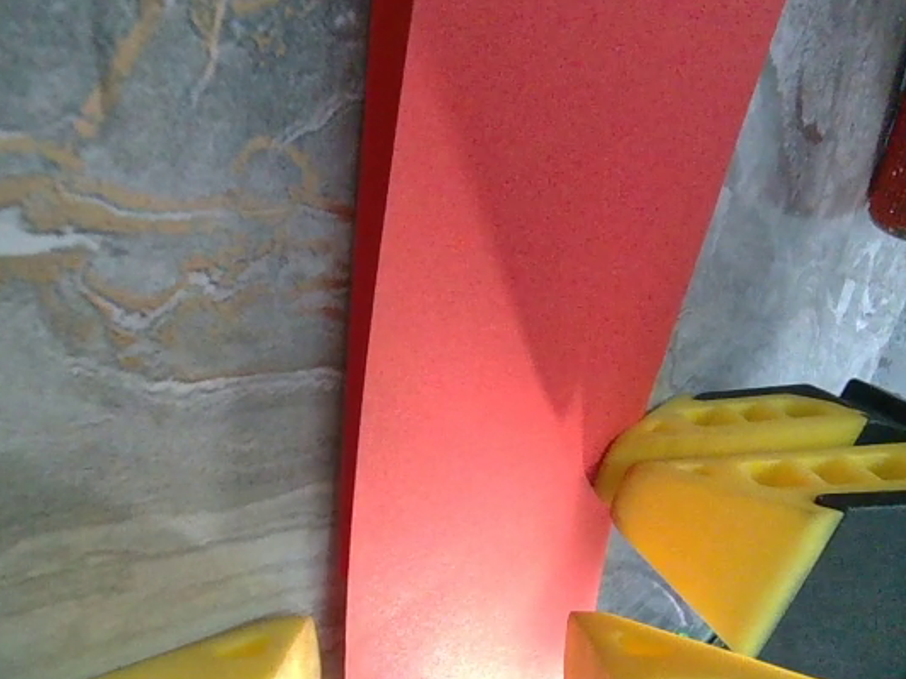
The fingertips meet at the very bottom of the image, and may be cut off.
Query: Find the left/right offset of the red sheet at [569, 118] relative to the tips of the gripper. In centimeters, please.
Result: Right: 1.8 cm
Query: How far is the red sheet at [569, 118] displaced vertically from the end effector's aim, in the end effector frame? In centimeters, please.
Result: Up: 6.7 cm
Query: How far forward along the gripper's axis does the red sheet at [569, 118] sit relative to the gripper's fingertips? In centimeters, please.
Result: About 3.2 cm
